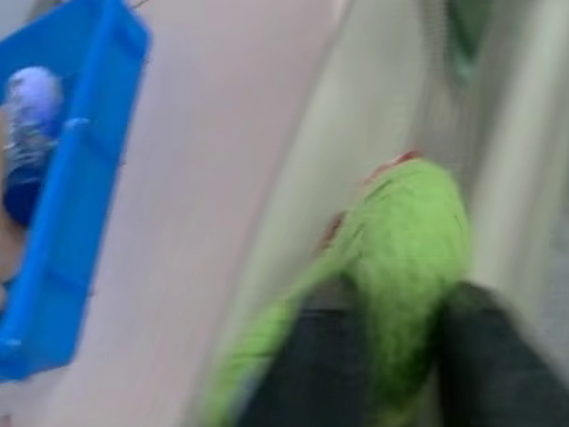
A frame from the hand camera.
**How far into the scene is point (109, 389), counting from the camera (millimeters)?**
395 millimeters

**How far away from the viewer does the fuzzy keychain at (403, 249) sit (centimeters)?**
8.8 centimeters

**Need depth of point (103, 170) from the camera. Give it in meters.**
0.498 meters

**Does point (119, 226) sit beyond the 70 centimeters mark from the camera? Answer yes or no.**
no

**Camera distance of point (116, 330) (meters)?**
0.420 meters

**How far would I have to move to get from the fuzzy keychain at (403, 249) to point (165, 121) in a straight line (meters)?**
0.455 meters

